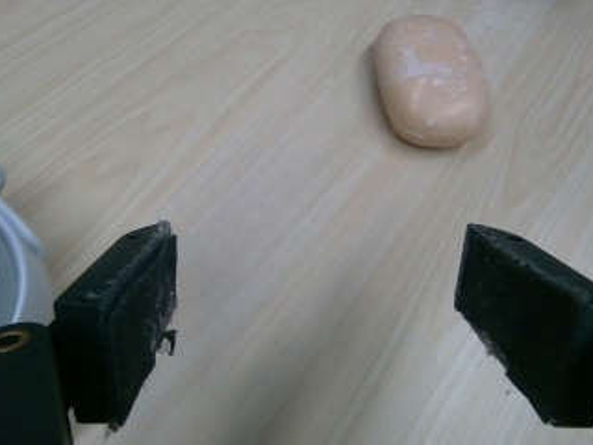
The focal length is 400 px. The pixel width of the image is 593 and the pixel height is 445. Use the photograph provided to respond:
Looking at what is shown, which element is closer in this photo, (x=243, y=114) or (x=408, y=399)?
(x=408, y=399)

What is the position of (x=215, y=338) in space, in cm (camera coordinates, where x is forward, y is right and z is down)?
(17.0, -3.4, 4.9)

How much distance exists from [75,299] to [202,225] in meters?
0.13

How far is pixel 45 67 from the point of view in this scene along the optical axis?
0.781 ft

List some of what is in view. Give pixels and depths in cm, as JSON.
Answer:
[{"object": "soap", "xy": [430, 78], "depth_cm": 20.8}]

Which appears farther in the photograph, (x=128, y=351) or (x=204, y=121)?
(x=204, y=121)

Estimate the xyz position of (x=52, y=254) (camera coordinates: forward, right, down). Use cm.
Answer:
(18.4, -11.4, 1.5)

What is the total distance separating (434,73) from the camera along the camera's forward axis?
0.687 feet

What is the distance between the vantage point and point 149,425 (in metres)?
0.15

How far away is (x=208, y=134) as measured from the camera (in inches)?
8.66

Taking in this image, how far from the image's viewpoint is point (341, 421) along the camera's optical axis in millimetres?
158

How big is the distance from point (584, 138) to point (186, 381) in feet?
0.80

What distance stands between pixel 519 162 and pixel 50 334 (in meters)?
0.23

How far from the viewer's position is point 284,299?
179 millimetres

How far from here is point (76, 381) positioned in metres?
0.07

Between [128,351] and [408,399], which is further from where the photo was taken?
[408,399]

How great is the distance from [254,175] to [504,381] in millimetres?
146

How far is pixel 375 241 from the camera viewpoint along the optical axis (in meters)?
0.20
